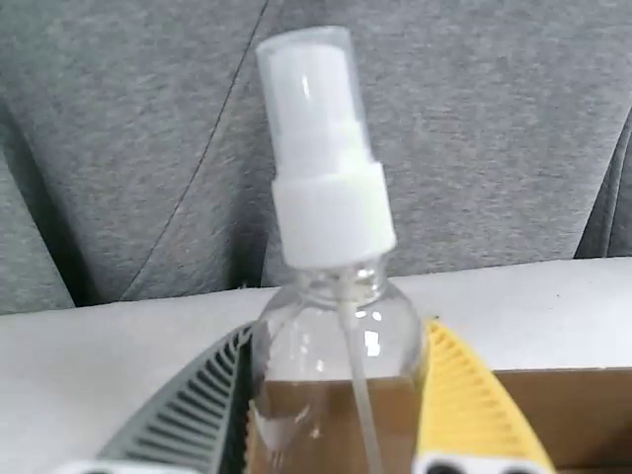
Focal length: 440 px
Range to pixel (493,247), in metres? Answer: Estimated at 0.301 metres.
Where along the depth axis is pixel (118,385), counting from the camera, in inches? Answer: It's about 8.7 inches away.
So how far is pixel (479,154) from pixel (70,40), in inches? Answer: Best guess: 8.9 inches.
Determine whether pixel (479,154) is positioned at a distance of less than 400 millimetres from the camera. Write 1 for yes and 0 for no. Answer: 1
